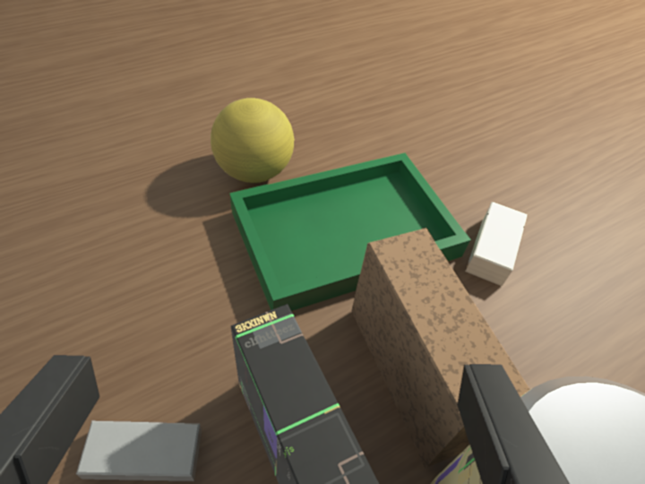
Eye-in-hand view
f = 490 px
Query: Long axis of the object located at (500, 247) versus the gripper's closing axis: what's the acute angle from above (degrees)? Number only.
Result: 66
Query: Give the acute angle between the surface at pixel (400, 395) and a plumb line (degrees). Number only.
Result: 0
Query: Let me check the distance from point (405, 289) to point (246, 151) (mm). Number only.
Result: 145
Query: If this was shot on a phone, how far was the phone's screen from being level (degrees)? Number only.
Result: 39
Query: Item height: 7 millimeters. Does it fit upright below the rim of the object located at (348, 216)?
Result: Yes.
